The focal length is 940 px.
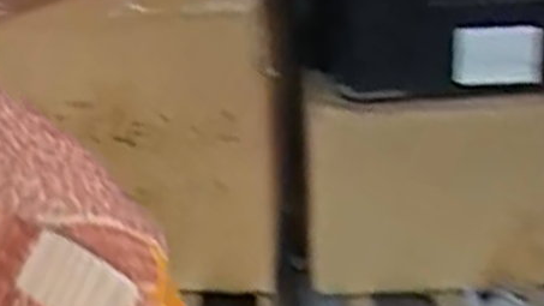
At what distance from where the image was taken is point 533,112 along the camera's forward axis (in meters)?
0.862

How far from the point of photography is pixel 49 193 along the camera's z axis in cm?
14.9

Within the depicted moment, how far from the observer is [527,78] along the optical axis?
88.5cm

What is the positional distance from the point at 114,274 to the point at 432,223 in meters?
0.749

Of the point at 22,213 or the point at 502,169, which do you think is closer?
the point at 22,213

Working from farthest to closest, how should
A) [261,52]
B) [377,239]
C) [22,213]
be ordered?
[377,239] > [261,52] > [22,213]

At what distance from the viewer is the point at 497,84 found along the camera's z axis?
0.898 meters

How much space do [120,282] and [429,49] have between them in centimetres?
74.5

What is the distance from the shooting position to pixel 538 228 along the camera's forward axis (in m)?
0.945

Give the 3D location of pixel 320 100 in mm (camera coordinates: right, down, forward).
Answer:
(45, -49, 875)

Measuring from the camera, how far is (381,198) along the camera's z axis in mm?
884

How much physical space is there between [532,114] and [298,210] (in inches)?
9.14

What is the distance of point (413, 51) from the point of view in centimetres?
87.7

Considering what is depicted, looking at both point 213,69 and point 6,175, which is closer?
point 6,175

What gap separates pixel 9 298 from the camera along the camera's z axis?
0.452 feet

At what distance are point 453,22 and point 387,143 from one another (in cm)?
12.9

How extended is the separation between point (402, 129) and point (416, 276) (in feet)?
0.489

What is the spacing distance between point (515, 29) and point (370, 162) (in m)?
0.177

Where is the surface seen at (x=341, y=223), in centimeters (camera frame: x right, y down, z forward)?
(6.7, 6.8, 90.6)

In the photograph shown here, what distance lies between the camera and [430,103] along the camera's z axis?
2.873 ft

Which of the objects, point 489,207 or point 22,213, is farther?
point 489,207

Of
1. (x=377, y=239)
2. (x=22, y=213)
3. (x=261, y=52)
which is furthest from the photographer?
(x=377, y=239)

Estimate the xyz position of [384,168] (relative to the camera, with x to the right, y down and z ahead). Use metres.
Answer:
(0.104, 0.014, 0.870)
